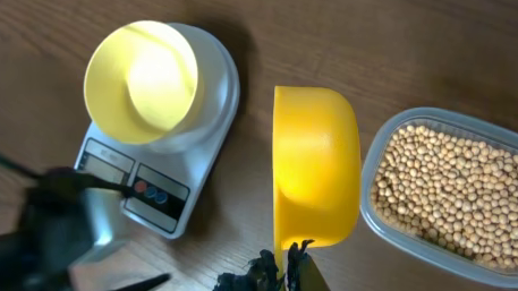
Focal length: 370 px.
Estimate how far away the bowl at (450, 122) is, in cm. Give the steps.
True size ≈ 12.2 cm
Edges: (443, 267), (497, 127)
Apparent size = √((497 − 443)² + (267 − 127)²) = 150 px
Distance from the camera = focal length × true size ÷ apparent size = 370 × 12.2 ÷ 150 = 30.1 cm
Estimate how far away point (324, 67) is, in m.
0.397
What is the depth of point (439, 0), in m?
0.381
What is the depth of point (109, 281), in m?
0.420
